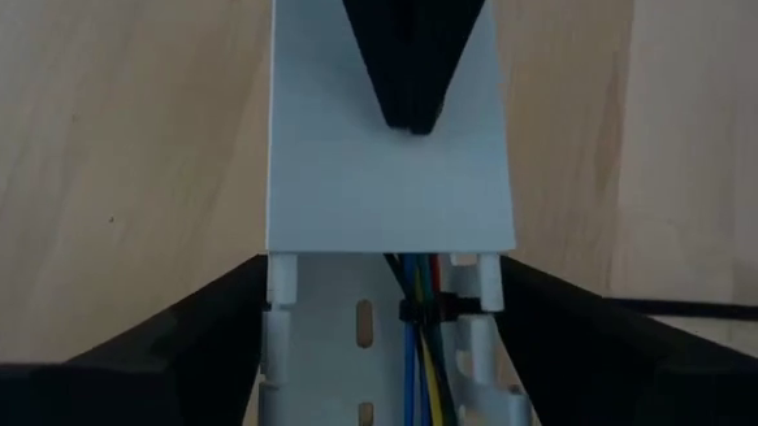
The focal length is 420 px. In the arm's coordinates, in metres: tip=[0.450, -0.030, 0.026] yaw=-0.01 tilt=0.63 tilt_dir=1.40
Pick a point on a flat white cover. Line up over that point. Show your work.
Flat white cover: at (388, 179)
Going straight down, the gripper lands at: (384, 269)
Error right in the picture ≈ -0.005 m
Error up in the picture ≈ 0.014 m
Picture right, in the arm's axes = (cos(yaw), sin(yaw)) = (cos(-0.01), sin(-0.01)) = (1.000, -0.010)
Picture up, in the arm's axes = (-sin(yaw), cos(yaw)) = (0.010, 1.000)
Move = error right × picture right + error up × picture up = -0.005 × (1.000, -0.010) + 0.014 × (0.010, 1.000) = (-0.005, 0.014) m
Target = tip + move = (0.450, -0.030) + (-0.005, 0.014) = (0.445, -0.016) m
Distance to move = √((-0.005)² + 0.014²) = 0.015 m
Lined up before moving (within 0.02 m)? 0.015 < 0.02, so yes
